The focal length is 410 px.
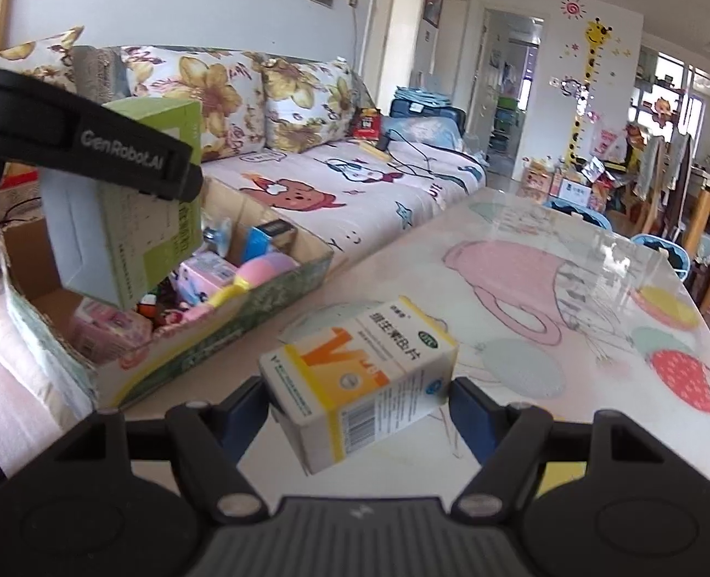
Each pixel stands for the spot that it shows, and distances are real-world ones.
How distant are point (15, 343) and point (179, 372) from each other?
0.175 metres

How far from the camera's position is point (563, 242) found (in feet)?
2.335

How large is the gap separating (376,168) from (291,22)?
792mm

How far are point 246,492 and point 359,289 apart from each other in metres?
0.374

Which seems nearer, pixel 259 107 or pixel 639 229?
pixel 259 107

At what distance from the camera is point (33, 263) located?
1.022 ft

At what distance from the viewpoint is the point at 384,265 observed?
495mm

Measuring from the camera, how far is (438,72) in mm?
3342

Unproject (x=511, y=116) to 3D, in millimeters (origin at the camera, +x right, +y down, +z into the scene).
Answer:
(1940, -2154, 4543)

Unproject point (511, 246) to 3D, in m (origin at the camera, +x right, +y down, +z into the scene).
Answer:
(0.256, -0.069, 0.637)

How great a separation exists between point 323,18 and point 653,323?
5.998 ft

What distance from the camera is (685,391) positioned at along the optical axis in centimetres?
32.9

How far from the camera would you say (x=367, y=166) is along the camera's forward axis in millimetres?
1364

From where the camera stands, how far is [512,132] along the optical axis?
4.482m

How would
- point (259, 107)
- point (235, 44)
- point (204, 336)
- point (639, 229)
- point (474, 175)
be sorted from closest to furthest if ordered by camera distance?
point (204, 336), point (259, 107), point (235, 44), point (474, 175), point (639, 229)

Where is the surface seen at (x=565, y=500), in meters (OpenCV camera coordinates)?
(0.033, 0.033, 0.051)

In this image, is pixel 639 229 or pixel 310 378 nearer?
pixel 310 378

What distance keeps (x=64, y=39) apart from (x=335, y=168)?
0.863 meters

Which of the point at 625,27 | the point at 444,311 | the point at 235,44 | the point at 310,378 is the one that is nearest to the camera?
the point at 310,378

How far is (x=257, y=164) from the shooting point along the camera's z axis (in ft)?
3.607

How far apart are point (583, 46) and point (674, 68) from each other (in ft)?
4.465

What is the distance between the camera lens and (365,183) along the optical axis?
3.833 feet

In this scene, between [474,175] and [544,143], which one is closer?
[474,175]
